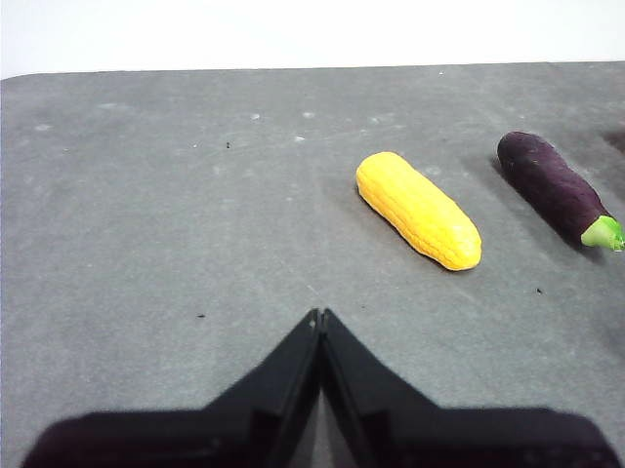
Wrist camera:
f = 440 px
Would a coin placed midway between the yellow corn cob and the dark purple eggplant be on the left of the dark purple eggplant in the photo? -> Yes
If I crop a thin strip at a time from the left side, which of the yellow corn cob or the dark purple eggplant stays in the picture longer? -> The dark purple eggplant
